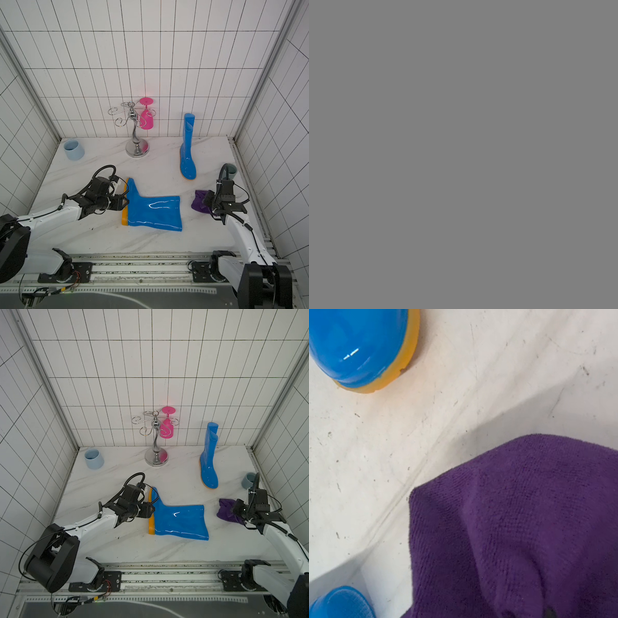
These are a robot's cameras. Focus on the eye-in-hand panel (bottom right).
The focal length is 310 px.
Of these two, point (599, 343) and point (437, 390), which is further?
point (437, 390)

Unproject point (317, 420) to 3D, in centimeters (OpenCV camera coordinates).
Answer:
(-10.7, -3.2, 26.5)

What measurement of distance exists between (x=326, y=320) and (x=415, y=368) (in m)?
0.054

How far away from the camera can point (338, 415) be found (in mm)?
254

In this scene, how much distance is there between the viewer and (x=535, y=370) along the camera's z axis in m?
0.176

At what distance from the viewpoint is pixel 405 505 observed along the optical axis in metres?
0.218

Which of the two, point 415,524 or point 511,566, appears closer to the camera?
point 511,566

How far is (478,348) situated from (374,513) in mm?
126

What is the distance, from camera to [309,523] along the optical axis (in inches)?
10.28

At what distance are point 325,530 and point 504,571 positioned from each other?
0.194m

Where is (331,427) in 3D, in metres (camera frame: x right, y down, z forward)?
(-0.095, -0.026, 0.257)

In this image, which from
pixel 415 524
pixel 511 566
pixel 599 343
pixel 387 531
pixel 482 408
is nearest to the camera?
pixel 511 566

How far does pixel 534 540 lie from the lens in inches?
3.69

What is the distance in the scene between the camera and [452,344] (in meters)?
0.206

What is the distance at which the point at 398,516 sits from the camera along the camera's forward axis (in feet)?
0.720

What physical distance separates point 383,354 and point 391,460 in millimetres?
67

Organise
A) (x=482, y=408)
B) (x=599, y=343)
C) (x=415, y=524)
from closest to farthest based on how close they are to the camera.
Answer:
(x=415, y=524)
(x=599, y=343)
(x=482, y=408)

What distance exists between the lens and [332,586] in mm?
244

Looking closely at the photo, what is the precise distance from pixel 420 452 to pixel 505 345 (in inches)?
3.38

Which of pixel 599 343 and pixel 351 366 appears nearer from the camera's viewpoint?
pixel 599 343

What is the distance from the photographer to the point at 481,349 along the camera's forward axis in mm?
195

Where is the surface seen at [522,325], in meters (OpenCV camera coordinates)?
(0.036, -0.078, 0.182)

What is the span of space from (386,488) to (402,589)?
0.063 m
